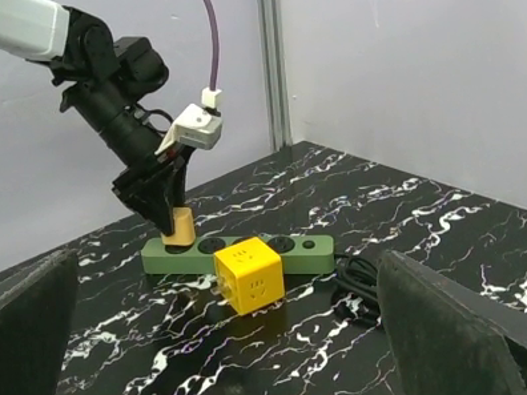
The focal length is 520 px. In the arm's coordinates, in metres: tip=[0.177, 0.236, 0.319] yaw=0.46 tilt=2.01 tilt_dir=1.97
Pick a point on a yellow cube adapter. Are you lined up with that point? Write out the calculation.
Yellow cube adapter: pixel (248, 267)
Spot straight below the gripper: below the picture
Offset right in the picture ≈ -0.012 m
Offset up in the picture ≈ 0.364 m
Picture right, in the arm's axes = (cos(yaw), sin(yaw)) = (cos(0.46), sin(0.46)) = (0.896, 0.444)
Picture up, in the arm's axes = (-sin(yaw), cos(yaw)) = (-0.444, 0.896)
Move = offset right × picture right + offset up × picture up = -0.012 × (0.896, 0.444) + 0.364 × (-0.444, 0.896) = (-0.172, 0.321) m
Goal = tip + move = (0.177, 0.236) + (-0.172, 0.321) = (0.005, 0.557) m
Length of the move = √((-0.172)² + 0.321²) = 0.364 m
Lined up (within 0.02 m)? 0.364 ≥ 0.02, so no
